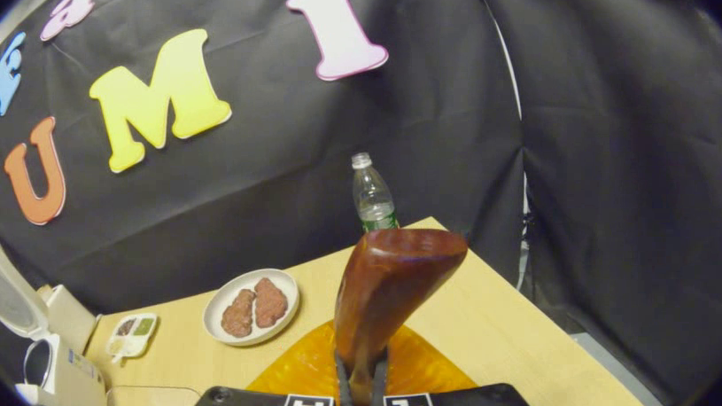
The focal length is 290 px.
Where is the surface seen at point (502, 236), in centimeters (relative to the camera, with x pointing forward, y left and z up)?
(83.6, -46.0, -12.0)

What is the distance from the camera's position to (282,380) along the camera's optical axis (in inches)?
3.17

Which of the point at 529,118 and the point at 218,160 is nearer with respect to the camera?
the point at 218,160

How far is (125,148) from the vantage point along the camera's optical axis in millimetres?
502

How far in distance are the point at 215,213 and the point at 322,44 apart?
510mm

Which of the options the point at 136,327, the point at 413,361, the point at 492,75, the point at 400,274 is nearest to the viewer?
the point at 400,274

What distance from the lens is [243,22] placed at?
1.669 feet

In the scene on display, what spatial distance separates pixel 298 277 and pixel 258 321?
0.137 metres

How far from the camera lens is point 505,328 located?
297 millimetres

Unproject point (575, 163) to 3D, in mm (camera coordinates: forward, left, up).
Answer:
(579, -558, 119)

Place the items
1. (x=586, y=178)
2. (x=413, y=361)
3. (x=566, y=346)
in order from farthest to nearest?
(x=586, y=178)
(x=566, y=346)
(x=413, y=361)

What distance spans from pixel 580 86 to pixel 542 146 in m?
0.247

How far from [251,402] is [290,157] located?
1.979 feet

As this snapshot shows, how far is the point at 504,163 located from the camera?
757 millimetres

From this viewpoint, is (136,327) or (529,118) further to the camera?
(529,118)

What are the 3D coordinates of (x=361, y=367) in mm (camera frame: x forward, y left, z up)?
(93, -1, -72)

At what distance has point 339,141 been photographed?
0.637 metres

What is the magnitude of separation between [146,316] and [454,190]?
0.869 m

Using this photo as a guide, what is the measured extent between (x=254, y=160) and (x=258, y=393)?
1.976 ft

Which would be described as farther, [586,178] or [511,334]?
[586,178]

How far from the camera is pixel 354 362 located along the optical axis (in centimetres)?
9.4

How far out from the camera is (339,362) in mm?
96

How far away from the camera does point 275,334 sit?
1.317ft
